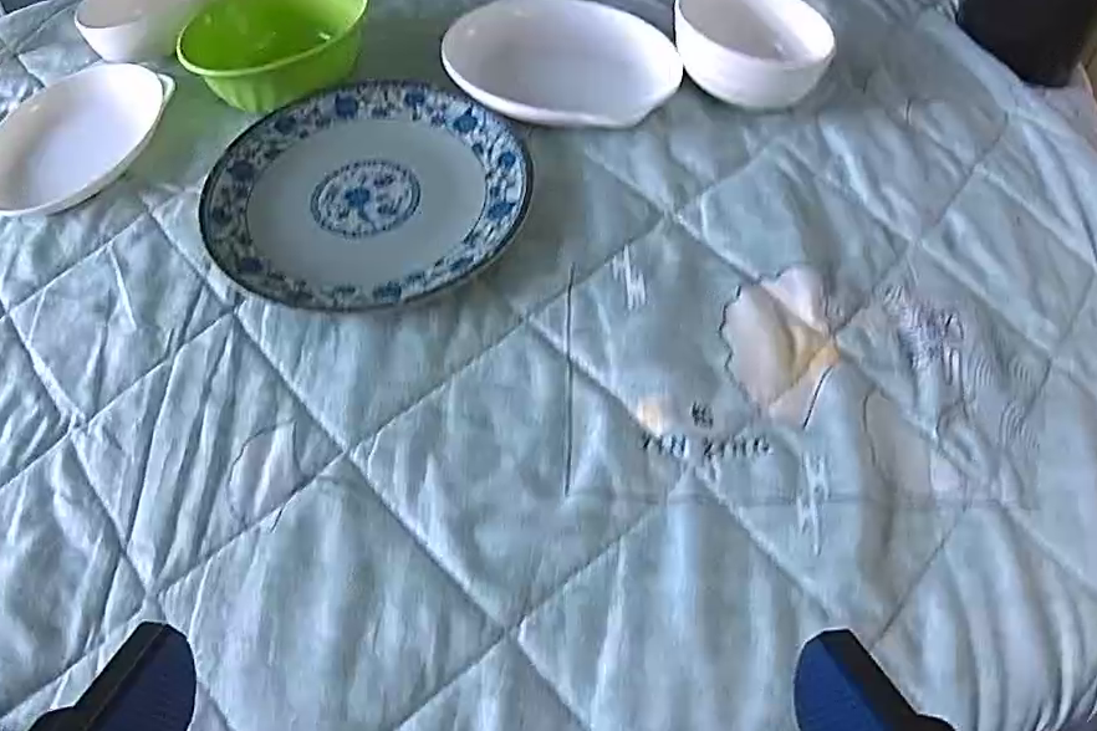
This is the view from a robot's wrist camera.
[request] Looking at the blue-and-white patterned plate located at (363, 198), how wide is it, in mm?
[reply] Close to 178 mm.
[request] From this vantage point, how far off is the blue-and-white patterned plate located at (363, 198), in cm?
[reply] The blue-and-white patterned plate located at (363, 198) sits about 39.9 cm away.
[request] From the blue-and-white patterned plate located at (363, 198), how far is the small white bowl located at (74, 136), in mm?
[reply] Roughly 237 mm.
